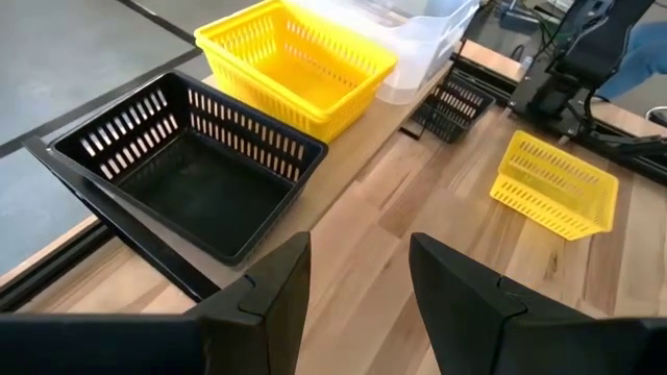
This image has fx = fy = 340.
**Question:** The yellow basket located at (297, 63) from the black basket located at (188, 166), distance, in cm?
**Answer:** Roughly 18.6 cm

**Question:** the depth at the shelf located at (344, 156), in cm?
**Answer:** Roughly 31.9 cm

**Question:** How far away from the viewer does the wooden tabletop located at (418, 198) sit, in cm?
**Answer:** Roughly 49.0 cm

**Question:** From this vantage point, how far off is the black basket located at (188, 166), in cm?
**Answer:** Roughly 29.3 cm

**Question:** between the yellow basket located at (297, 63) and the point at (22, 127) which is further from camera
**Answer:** The point at (22, 127)

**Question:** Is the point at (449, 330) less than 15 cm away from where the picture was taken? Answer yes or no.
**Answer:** Yes

